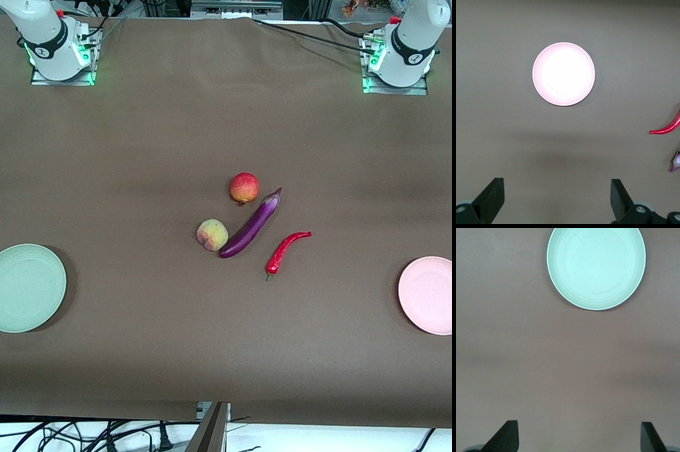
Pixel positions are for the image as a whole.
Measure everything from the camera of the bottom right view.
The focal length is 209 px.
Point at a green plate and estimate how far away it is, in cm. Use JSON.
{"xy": [596, 263], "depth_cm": 49.4}
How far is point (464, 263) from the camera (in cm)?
49.4
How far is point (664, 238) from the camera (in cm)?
48.3
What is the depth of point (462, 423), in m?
0.619
